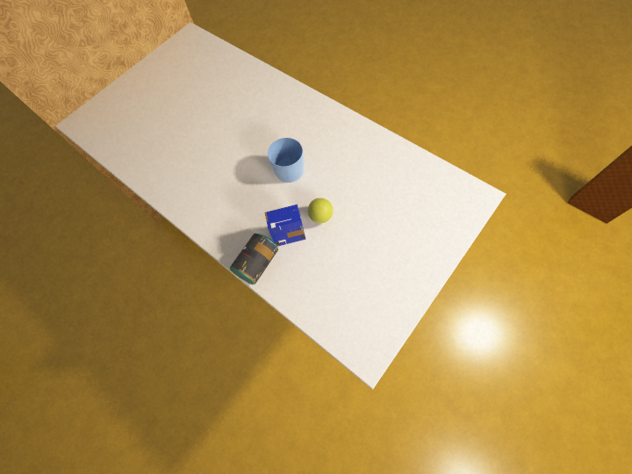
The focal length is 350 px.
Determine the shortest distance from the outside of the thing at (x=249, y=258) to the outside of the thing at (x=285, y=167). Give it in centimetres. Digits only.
18.4
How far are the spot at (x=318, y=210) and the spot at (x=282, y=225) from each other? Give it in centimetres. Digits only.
11.2
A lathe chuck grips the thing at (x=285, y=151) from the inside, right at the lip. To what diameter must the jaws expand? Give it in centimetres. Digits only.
9.2
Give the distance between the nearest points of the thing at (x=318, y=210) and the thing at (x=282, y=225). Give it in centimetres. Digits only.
2.2
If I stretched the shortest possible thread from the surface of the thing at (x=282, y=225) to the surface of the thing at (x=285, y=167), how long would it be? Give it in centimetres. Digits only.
13.1
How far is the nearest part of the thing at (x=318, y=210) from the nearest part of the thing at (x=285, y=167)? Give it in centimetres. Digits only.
9.8
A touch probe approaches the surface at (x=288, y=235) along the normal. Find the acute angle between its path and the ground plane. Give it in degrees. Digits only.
0
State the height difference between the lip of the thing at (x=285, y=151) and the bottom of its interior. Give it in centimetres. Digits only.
8.0
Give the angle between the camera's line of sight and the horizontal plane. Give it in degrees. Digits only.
66
